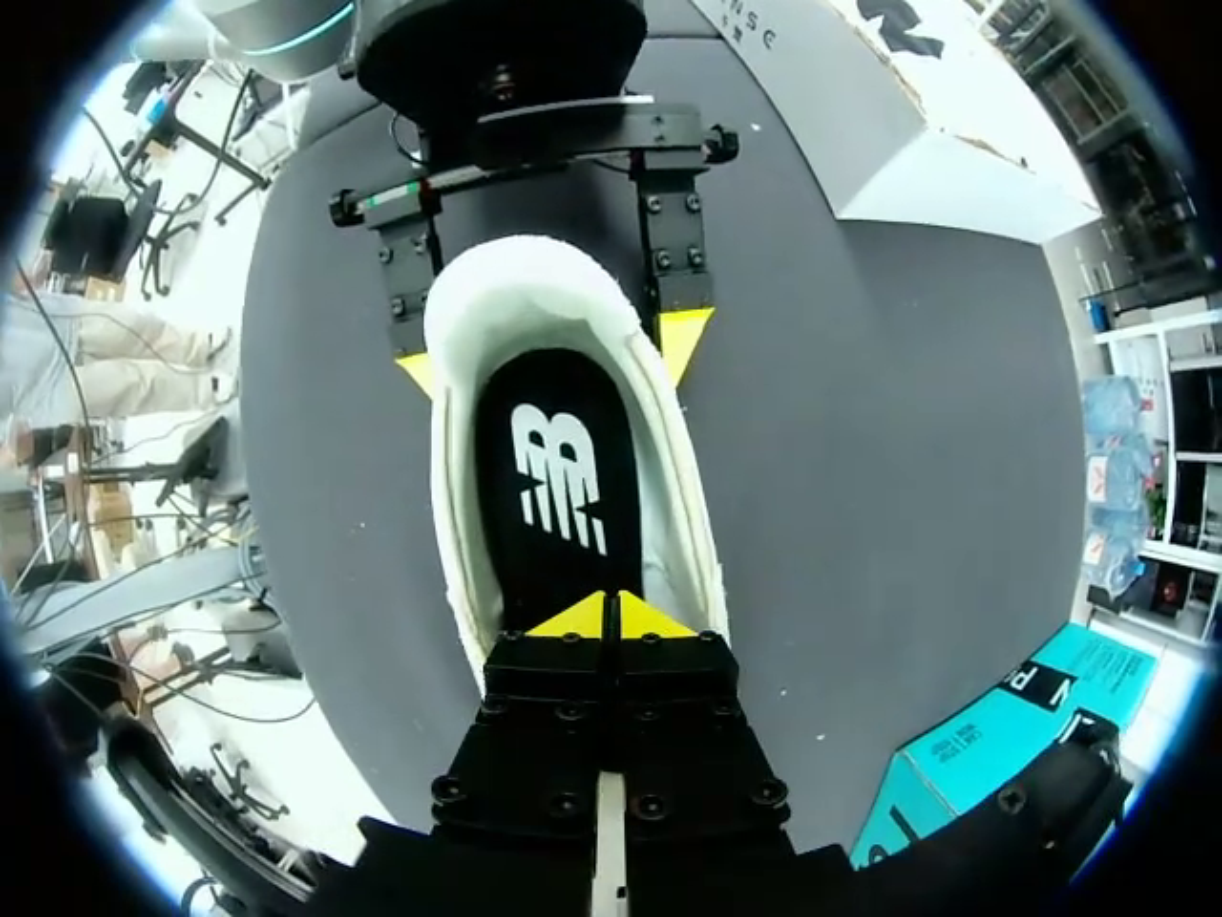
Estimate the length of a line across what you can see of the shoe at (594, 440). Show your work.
True span ≈ 7.0 cm
Endpoints: (433, 472), (684, 423)
Span in pixels = √((684 - 433)² + (472 - 423)²) = 256 px
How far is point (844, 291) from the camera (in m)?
0.183
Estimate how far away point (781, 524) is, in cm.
18.6
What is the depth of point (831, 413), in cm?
18.4
